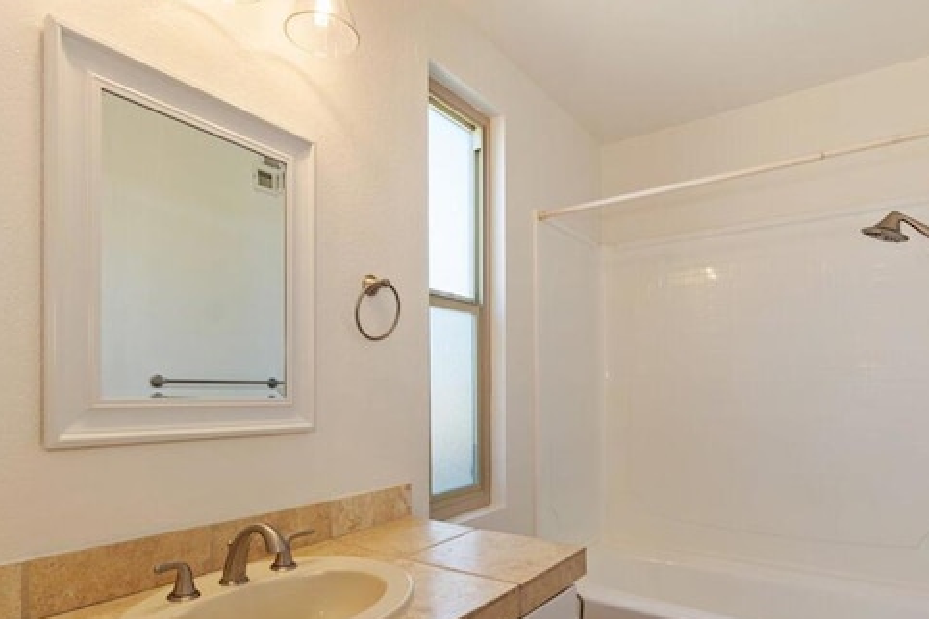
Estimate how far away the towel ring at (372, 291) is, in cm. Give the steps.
Edge pixels: (374, 274), (374, 342)
Physical size ~ 19.1 cm
Size in the image = 342 - 274 = 68 px
Focal length ~ 550 px
Distance = focal length * physical size / size in the image = 550 * 19.1 / 68 = 154.5 cm
